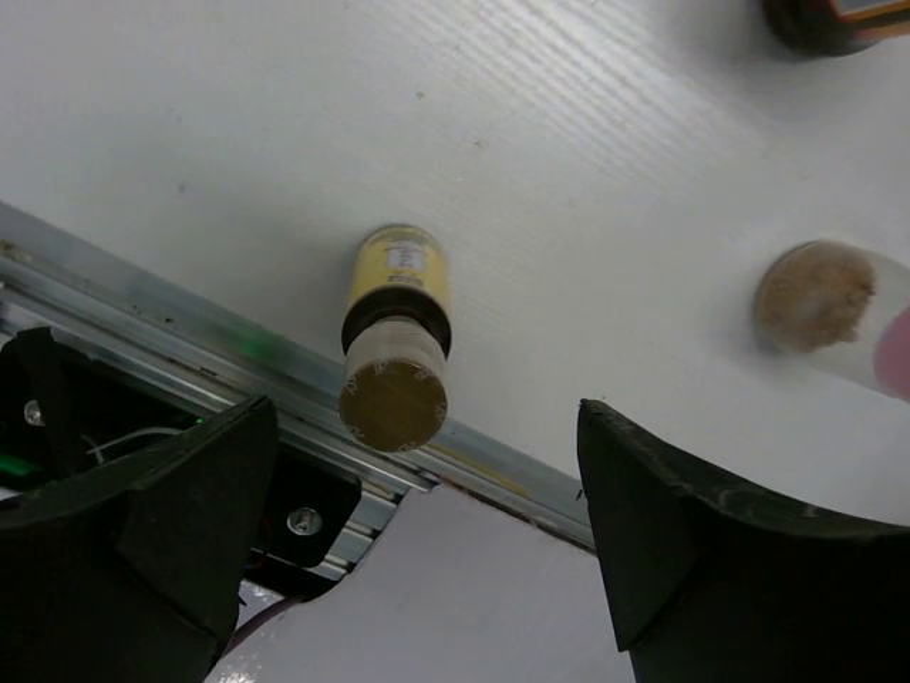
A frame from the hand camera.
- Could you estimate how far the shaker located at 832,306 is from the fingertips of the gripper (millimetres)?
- 216 mm
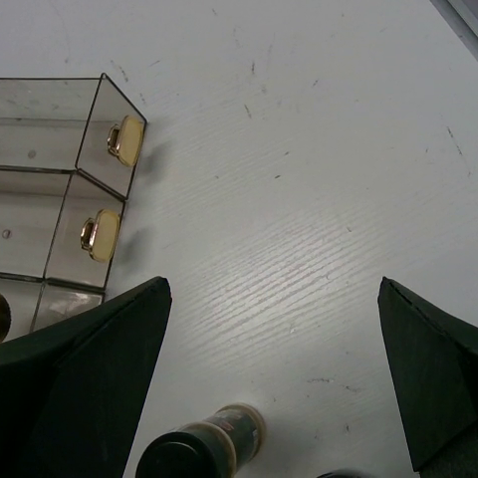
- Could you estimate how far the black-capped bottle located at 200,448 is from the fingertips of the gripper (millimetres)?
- 92 mm
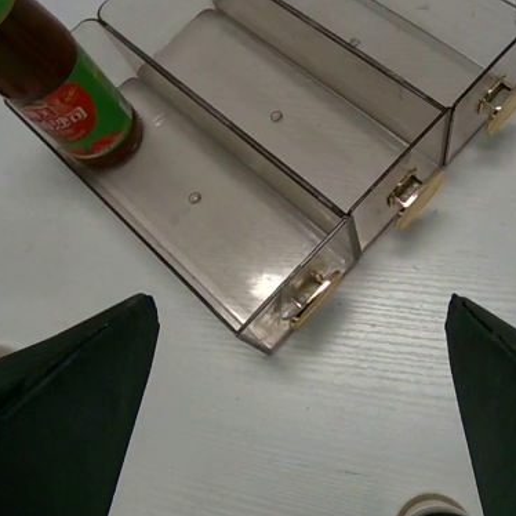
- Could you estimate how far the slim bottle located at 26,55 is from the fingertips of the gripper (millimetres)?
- 223 mm
